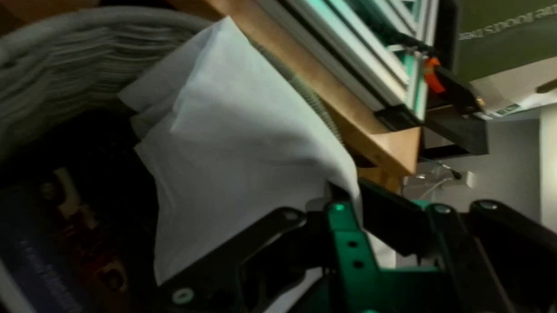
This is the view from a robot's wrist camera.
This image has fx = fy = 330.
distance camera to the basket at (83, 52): 7 inches
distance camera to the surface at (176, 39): 8 inches
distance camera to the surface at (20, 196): 9 inches
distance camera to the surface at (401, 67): 13 inches
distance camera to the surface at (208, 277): 4 inches
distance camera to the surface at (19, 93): 7 inches
